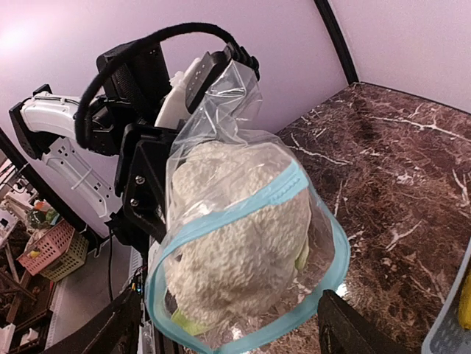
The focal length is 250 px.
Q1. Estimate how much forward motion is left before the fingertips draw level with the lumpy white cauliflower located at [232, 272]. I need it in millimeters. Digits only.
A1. 16

